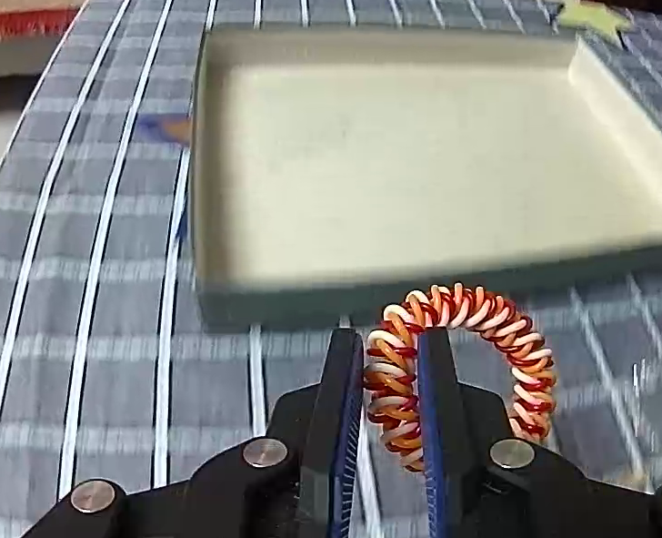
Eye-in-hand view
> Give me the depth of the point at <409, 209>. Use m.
Roughly 0.294 meters.
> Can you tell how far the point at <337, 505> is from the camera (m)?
It's 0.073 meters away.
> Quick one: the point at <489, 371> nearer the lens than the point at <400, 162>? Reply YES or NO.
YES
